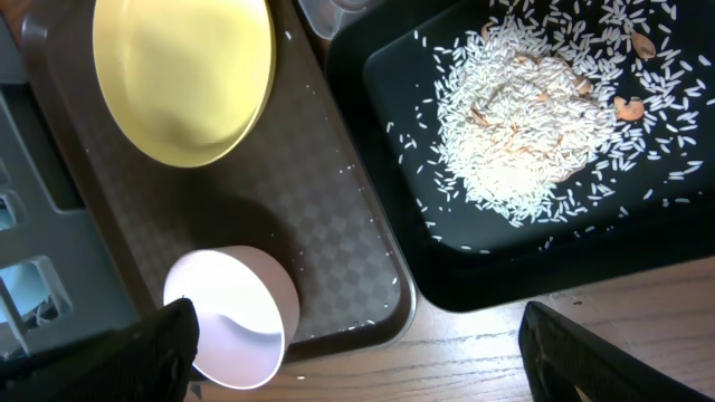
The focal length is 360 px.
> sideways + vertical offset from gripper axis to the black tray at (381, 61)
Answer in centimetres.
right: 1.7 centimetres; up: 5.4 centimetres
> does the small white cup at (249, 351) fall within 60 centimetres of gripper tips
Return a boolean.
true
> How far ahead of the fingertips is the dark brown serving tray at (282, 200), measured along the gripper's pointing direction? Answer in centimetres.
20.0 centimetres
